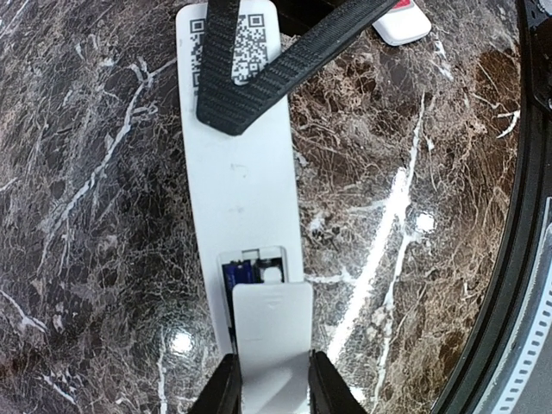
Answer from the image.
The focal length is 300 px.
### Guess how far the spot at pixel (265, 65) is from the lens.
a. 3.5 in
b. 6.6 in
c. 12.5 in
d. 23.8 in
a

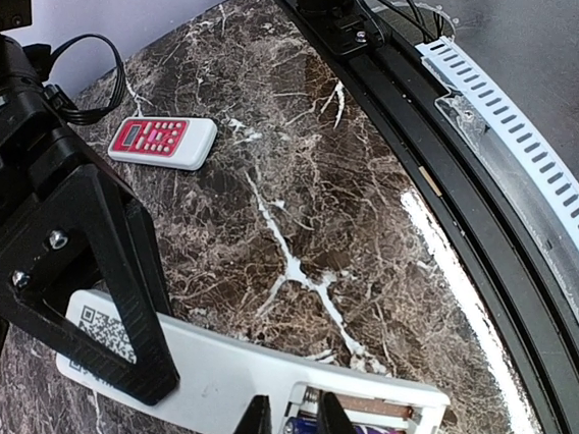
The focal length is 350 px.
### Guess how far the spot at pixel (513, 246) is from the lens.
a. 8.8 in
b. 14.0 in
a

